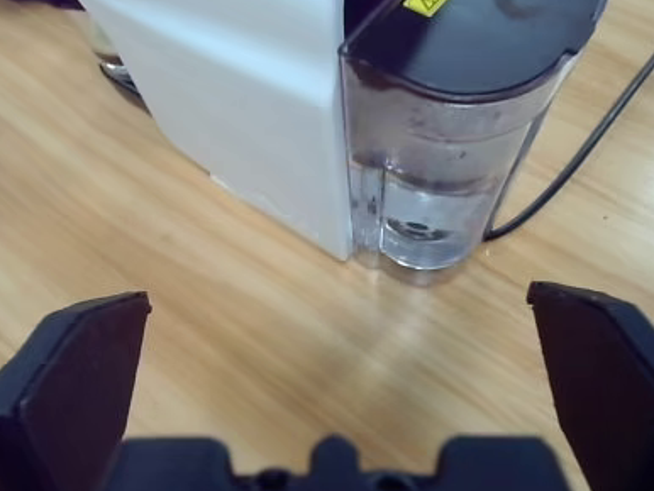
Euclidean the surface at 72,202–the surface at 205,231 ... 10.8 cm
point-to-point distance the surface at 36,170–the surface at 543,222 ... 37.7 cm
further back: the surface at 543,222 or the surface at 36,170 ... The surface at 36,170
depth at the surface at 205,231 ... 36.3 cm
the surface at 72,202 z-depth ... 38.4 cm
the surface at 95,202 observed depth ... 38.3 cm
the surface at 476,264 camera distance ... 33.3 cm
